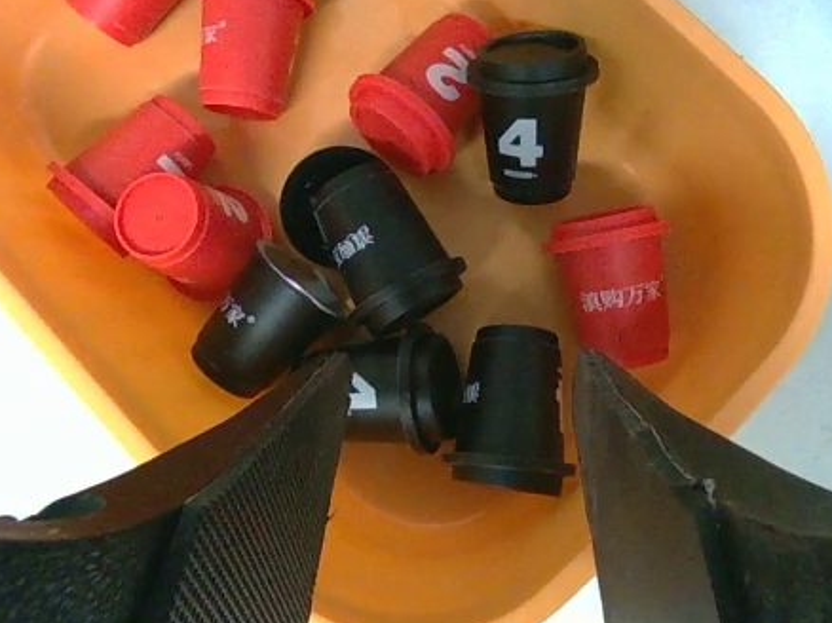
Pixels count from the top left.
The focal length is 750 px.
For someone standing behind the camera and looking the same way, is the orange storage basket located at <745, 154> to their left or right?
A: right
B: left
A
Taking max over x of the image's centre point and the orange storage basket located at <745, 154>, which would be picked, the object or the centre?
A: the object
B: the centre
A
